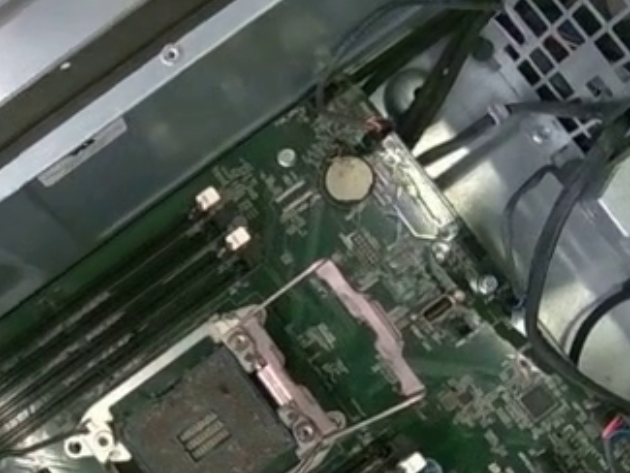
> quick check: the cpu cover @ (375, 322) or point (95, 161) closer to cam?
Point (95, 161).
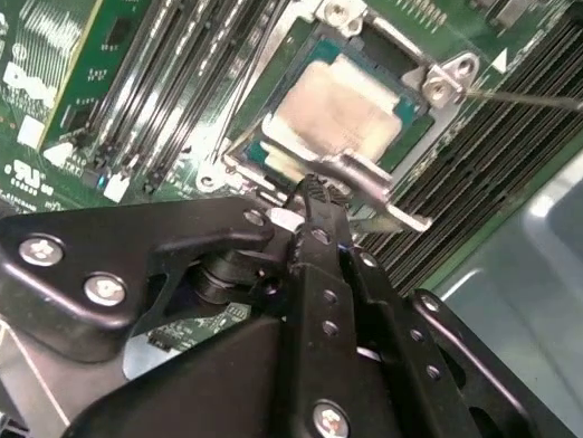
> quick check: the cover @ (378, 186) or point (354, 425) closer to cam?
Point (354, 425).
